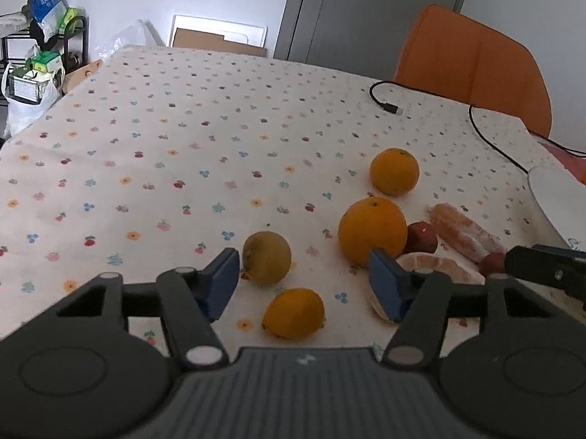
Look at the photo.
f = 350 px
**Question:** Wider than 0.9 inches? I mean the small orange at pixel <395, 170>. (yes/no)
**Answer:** yes

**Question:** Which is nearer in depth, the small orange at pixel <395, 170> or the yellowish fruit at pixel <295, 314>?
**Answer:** The yellowish fruit is in front.

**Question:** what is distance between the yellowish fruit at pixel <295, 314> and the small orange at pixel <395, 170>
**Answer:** Roughly 5.9 inches.

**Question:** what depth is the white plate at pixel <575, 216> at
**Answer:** Its depth is about 12.1 inches.

